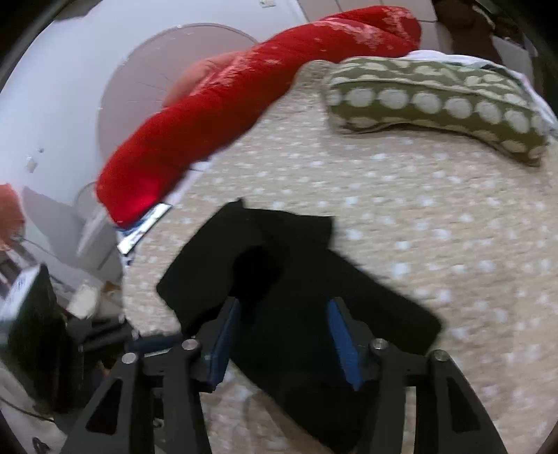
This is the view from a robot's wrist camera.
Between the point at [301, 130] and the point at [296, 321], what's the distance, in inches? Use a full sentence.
In the real scene, the point at [301, 130] and the point at [296, 321] are separated by 14.9 inches, point to point.
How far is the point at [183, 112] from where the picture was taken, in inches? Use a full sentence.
In camera coordinates, the point at [183, 112] has a depth of 15.6 inches.
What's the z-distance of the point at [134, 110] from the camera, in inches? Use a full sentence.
From where the picture was taken, the point at [134, 110] is about 35.6 inches away.
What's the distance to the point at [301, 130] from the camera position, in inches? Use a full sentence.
The distance from the camera to the point at [301, 130] is 15.7 inches.
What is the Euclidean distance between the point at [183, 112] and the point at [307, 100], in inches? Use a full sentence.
The 3D distance between the point at [183, 112] and the point at [307, 100] comes to 12.1 inches.
